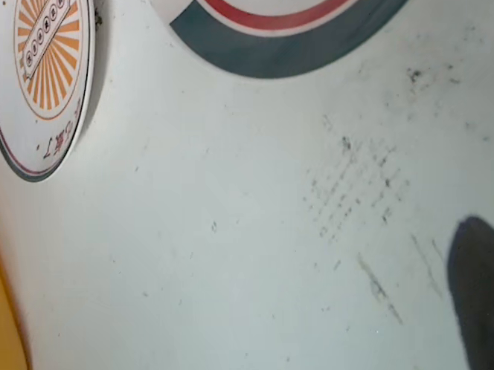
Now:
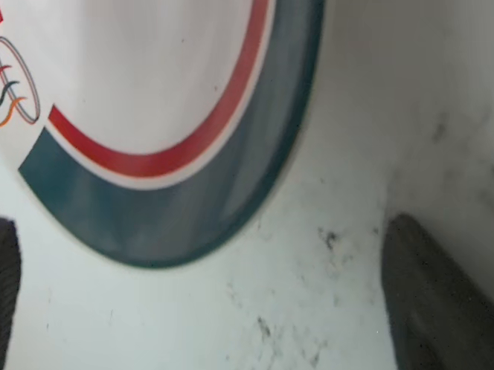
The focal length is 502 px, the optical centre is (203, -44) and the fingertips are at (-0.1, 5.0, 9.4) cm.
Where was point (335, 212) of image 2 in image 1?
[422, 56]
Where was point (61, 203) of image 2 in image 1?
[201, 45]
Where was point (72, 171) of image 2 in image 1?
[214, 27]
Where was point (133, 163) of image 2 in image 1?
[269, 21]
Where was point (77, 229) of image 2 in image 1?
[213, 59]
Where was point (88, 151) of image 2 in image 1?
[230, 14]
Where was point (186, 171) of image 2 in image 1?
[315, 23]
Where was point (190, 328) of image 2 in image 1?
[281, 151]
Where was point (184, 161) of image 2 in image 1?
[314, 17]
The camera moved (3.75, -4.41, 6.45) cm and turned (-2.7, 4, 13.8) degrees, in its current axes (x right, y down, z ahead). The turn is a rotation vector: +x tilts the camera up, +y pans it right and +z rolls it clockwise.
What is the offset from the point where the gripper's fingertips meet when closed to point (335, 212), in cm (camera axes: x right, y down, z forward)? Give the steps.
Same point in image 1: (422, 56)
Lens distortion: small
With the camera's turn undone = (422, 56) rotated by (2.7, -4, -13.8) degrees = (395, -20)
Parallax in y = -20 - 212 = -232 px
Pixels from centre = -20 - (-44) = 24 px
Depth = (focal length × move down - pixels from centre × move ahead) / parallax = (502 × (-4.41) - 24 × 6.45) / (-232) = (-2213.82 - 154.8) / (-232) = -2368.62 / (-232) = 10.2 cm
Right of the camera ≈ 2.7 cm
Down from the camera ≈ 4.9 cm
Offset = (right, down, depth) - fingertips = (2.7, 4.9, 10.2) - (-0.1, 5.0, 9.4) = (2.8, -0.1, 0.8) cm
Between the fingers? maybe
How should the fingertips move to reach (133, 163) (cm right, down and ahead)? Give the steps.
Same point in image 1: (269, 21)
Lens distortion: small
With the camera's turn undone = (269, 21) rotated by (2.7, -4, -13.8) degrees = (244, -16)
Parallax in y = -16 - 163 = -179 px
Pixels from centre = -16 - (-44) = 28 px
Depth = (focal length × move down - pixels from centre × move ahead) / parallax = (502 × (-4.41) - 28 × 6.45) / (-179) = (-2213.82 - 180.6) / (-179) = -2394.42 / (-179) = 13.4 cm
Right of the camera ≈ -1.9 cm
Down from the camera ≈ 5.2 cm
Offset = (right, down, depth) - fingertips = (-1.9, 5.2, 13.4) - (-0.1, 5.0, 9.4) = (-1.8, 0.2, 4.0) cm
Between the fingers? no
